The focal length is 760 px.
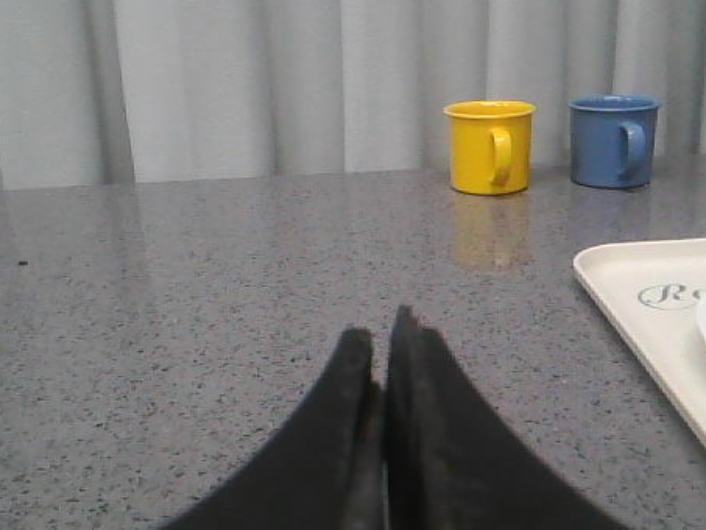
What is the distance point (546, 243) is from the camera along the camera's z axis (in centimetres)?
50.6

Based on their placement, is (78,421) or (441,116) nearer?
(78,421)

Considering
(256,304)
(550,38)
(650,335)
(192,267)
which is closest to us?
(650,335)

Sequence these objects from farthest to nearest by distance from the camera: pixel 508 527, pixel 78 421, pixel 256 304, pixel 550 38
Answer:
pixel 550 38 → pixel 256 304 → pixel 78 421 → pixel 508 527

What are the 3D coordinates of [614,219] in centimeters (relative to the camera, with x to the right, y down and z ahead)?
(19.0, -3.3, 54.6)

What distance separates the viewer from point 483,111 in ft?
2.152

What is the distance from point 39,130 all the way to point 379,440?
2.276 feet

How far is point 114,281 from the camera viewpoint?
0.495 m

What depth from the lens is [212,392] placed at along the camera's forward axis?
1.143 ft

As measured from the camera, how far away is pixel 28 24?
2.229 ft

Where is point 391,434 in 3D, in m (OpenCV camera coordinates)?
(0.006, 0.024, 0.111)

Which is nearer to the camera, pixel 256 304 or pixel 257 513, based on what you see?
pixel 257 513

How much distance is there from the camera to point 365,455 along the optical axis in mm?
90

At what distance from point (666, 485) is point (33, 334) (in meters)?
0.323

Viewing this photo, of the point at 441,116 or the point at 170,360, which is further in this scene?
the point at 441,116

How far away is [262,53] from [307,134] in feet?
0.285

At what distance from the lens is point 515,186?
0.625 meters

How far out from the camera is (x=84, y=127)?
28.26 inches

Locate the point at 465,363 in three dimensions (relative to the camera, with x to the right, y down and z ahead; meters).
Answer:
(0.052, 0.046, 0.356)

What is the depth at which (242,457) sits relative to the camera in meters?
0.299

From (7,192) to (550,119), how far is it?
0.518 m

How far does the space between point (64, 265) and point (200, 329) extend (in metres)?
0.164

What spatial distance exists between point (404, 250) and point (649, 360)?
0.714 ft
